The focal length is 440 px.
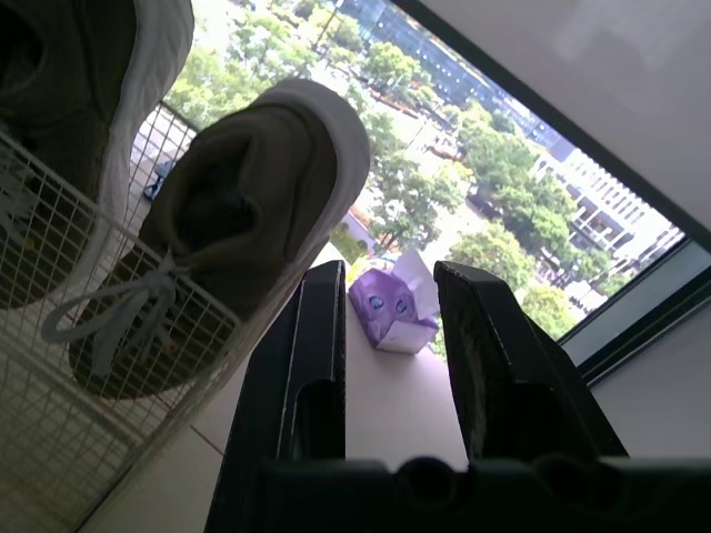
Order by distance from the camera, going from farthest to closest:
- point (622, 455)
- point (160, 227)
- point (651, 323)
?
point (651, 323), point (160, 227), point (622, 455)

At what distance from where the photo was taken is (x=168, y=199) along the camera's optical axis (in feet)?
0.763

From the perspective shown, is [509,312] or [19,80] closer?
[509,312]

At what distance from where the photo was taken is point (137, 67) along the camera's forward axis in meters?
0.264

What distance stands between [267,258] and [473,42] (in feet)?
2.614

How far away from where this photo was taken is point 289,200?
229 millimetres

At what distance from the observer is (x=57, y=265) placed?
309mm

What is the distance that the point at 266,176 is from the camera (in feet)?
0.692

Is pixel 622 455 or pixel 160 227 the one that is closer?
pixel 622 455

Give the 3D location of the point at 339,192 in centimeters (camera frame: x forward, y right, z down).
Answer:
(25.2, -1.0, -4.1)

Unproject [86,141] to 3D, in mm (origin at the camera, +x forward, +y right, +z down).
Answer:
(271, -168, -76)

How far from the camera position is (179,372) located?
0.890ft

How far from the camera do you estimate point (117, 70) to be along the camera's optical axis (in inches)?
10.11

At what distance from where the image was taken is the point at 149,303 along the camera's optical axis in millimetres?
247

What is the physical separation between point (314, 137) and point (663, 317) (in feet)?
2.997

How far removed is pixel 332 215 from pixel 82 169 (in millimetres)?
168

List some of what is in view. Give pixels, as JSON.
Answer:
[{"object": "purple tissue box", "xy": [388, 310]}]

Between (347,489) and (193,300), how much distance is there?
0.216 meters
